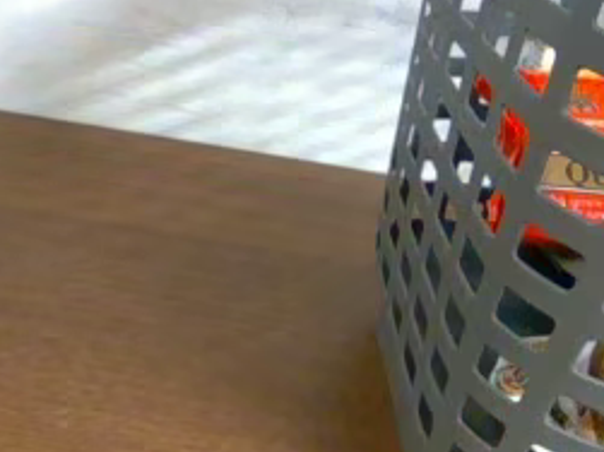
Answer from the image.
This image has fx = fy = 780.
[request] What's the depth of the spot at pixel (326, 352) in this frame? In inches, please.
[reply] roughly 16.3 inches
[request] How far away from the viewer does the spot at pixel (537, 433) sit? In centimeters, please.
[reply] roughly 26.8 centimeters
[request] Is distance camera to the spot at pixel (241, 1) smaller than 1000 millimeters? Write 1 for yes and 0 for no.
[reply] 1
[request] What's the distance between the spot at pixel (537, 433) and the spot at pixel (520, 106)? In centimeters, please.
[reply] roughly 10.5 centimeters
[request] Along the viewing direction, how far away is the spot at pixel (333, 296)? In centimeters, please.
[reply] roughly 46.4 centimeters
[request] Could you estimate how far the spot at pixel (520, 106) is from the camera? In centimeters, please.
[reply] roughly 25.1 centimeters
